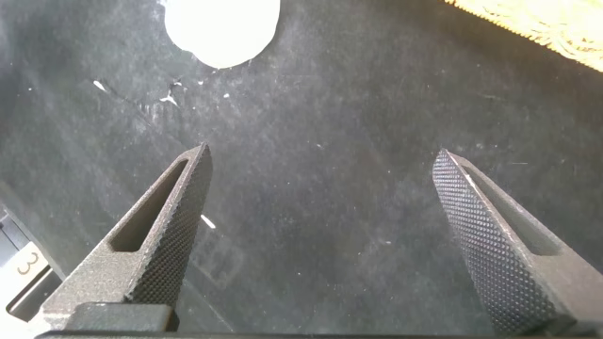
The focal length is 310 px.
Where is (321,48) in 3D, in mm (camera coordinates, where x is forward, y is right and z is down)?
(260, 19, -106)

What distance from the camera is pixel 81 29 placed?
14.46 inches

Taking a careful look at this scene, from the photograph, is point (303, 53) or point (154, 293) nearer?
point (154, 293)

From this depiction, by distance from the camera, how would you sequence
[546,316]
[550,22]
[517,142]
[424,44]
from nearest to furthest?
[546,316], [550,22], [517,142], [424,44]

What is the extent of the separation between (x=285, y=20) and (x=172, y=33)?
129mm

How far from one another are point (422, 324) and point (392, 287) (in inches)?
1.32

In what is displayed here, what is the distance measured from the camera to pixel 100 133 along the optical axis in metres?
0.35

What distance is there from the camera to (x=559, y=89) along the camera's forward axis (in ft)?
0.66

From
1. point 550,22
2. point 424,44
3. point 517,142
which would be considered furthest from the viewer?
point 424,44

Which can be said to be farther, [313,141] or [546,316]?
[313,141]

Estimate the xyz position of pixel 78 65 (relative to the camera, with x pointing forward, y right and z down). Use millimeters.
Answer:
(368, -268, -130)

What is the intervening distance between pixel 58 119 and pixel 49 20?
12.9cm

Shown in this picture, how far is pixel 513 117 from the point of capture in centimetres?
20.9

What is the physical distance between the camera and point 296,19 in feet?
0.88

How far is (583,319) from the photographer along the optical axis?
63 mm

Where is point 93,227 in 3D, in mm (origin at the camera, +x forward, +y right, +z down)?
(359, -243, 65)

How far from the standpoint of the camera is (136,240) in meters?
0.09

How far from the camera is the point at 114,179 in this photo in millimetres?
347

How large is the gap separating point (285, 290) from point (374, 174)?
12.9 centimetres

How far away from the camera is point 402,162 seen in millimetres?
236

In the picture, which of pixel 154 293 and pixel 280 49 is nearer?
pixel 154 293

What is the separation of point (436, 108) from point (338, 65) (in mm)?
86

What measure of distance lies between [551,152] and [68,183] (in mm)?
486
